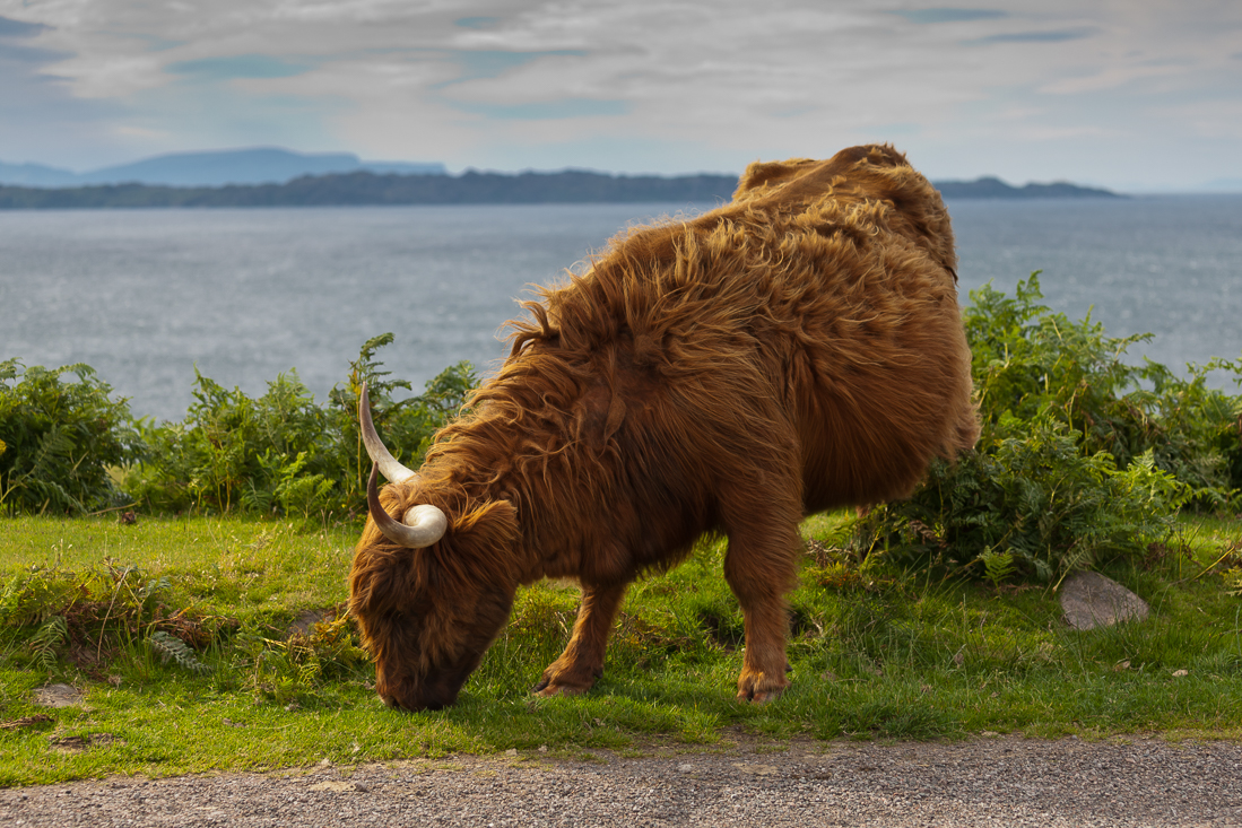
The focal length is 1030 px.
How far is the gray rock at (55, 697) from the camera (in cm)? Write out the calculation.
Endpoints: (35, 700), (79, 691)
Actual span ~ 22.5 cm
Apparent span = sqrt((79 - 35)**2 + (700 - 691)**2) = 45 px
Depth = focal length * actual span / apparent span = 1030 * 22.5 / 45 = 515.0 cm
